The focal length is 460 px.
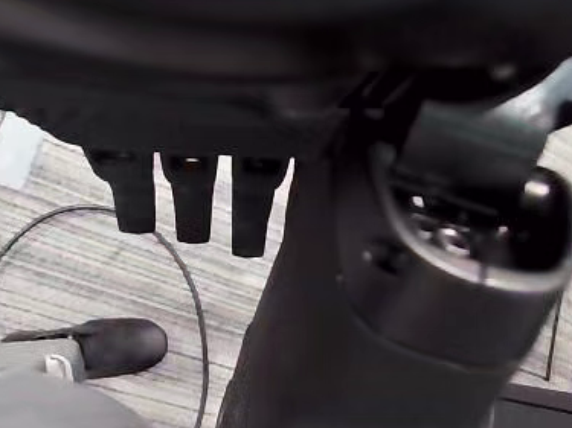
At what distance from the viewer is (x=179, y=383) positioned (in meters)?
0.560

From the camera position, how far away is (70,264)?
1.828 feet

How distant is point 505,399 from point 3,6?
53.7 cm

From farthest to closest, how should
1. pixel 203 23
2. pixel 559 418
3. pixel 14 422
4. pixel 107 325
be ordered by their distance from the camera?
pixel 107 325 > pixel 559 418 > pixel 14 422 > pixel 203 23

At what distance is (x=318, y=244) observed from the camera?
0.202 ft

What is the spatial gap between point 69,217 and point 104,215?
43 mm

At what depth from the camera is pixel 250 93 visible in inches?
2.08

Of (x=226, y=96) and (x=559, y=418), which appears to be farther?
(x=559, y=418)

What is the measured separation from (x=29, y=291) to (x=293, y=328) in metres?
0.567

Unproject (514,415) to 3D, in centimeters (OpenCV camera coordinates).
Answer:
(22.3, 19.8, 45.2)

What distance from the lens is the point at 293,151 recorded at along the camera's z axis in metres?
0.071

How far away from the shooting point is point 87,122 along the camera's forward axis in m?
0.063

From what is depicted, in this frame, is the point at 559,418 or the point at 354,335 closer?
the point at 354,335

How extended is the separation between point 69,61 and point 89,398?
18.4 centimetres

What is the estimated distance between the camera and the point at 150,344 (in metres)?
0.545

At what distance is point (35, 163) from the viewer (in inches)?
22.36

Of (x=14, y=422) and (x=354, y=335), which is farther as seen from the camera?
(x=14, y=422)

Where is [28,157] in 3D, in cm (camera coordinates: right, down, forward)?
(-32.3, -7.1, 56.6)

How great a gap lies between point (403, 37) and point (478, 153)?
0.053 feet

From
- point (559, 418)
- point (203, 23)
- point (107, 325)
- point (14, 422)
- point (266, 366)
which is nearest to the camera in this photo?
point (203, 23)

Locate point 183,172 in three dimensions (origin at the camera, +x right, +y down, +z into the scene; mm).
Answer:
(-27, -11, 120)

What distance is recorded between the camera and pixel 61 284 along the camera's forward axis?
0.548 meters
